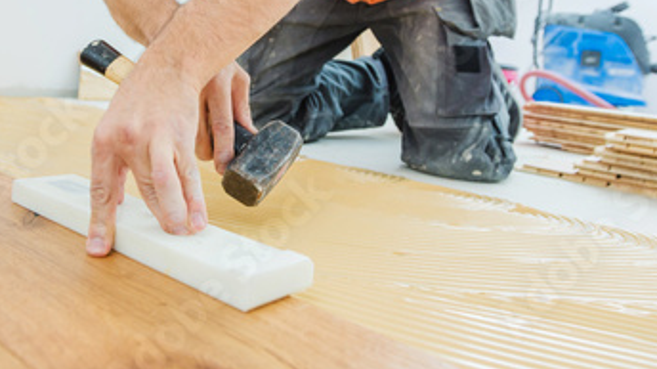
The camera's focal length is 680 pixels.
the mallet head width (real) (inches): 1.6
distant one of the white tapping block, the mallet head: mallet head
